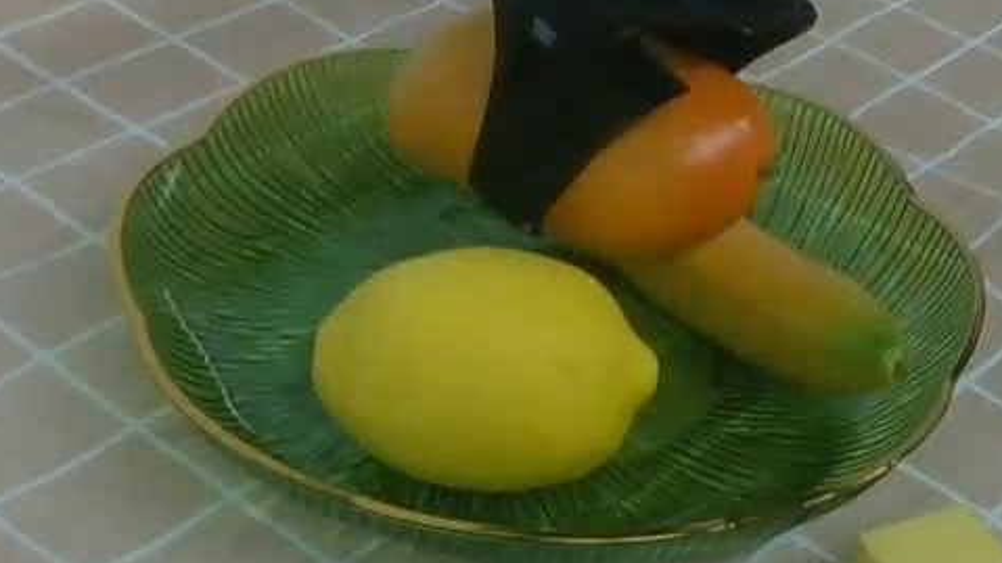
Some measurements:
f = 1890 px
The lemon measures 6.4 centimetres across.
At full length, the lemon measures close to 9.1 centimetres.
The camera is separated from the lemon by 47.9 centimetres.
